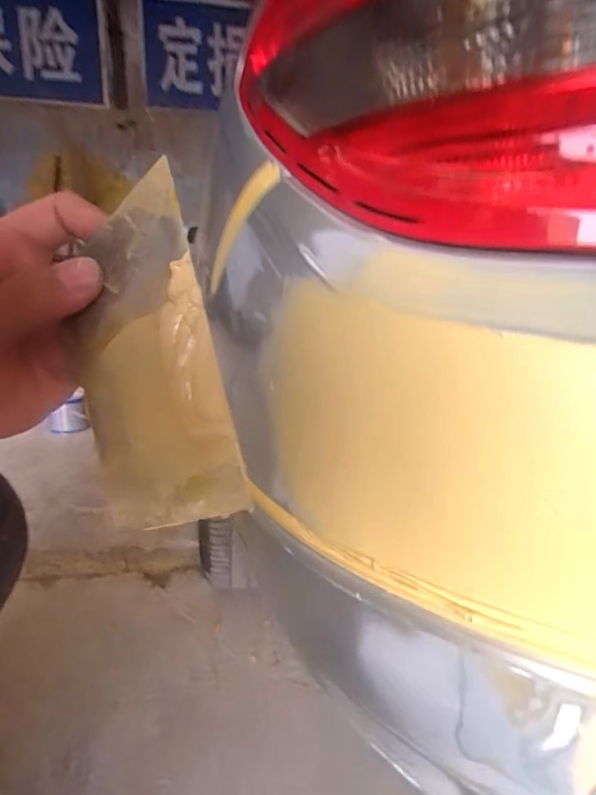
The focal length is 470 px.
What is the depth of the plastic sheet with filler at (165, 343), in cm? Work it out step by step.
Edge pixels: (150, 166), (235, 513)
True size ≈ 15.2 cm
Apparent size = √((235 − 150)² + (513 − 166)²) = 357 px
Distance = focal length × true size / apparent size = 470 × 15.2 / 357 = 20.0 cm
